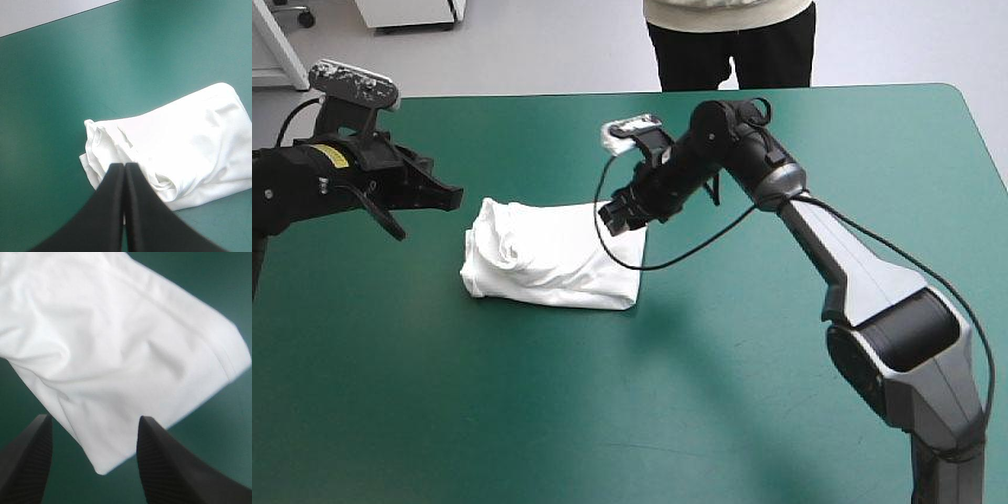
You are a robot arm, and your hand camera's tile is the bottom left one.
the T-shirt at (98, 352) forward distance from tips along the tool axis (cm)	14.1
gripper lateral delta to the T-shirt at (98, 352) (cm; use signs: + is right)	+0.4
